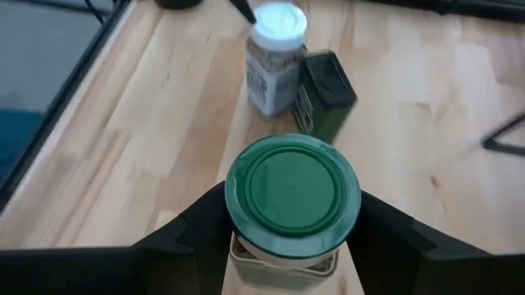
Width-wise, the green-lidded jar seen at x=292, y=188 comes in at 4 centimeters.
